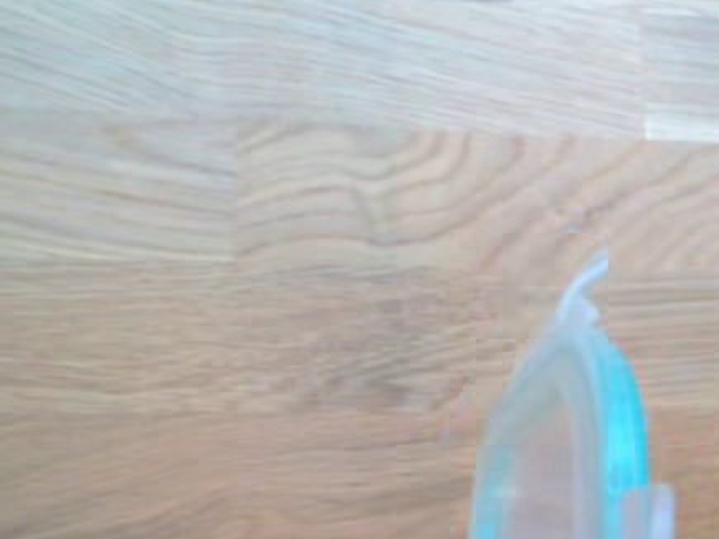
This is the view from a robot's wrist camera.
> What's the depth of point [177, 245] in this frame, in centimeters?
Looks like 33.0 cm.
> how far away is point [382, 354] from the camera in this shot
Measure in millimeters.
Point [382, 354] sits about 332 mm away.
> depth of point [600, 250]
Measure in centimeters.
Estimated at 35.3 cm.
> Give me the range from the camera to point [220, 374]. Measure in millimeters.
It's about 322 mm away.
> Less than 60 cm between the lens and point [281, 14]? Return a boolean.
true
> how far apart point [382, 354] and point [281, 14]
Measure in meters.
Straight line: 0.125 m.
